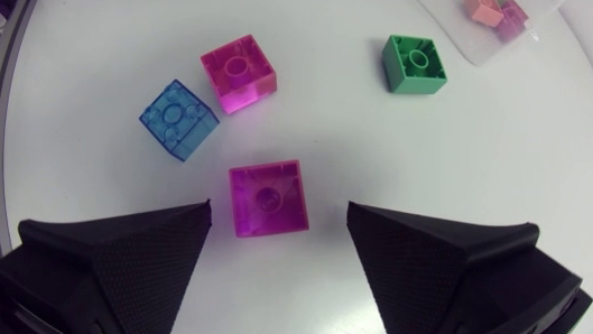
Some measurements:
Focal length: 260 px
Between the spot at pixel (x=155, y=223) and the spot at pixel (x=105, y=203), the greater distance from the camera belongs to the spot at pixel (x=105, y=203).
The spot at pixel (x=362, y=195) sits 13 cm from the camera.
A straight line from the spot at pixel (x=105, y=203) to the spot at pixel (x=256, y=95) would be 12 cm long.
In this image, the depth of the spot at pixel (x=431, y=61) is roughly 13 cm.
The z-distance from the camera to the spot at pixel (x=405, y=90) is 14 cm.
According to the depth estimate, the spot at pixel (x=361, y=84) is 15 cm from the camera.
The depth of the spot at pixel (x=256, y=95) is 13 cm.
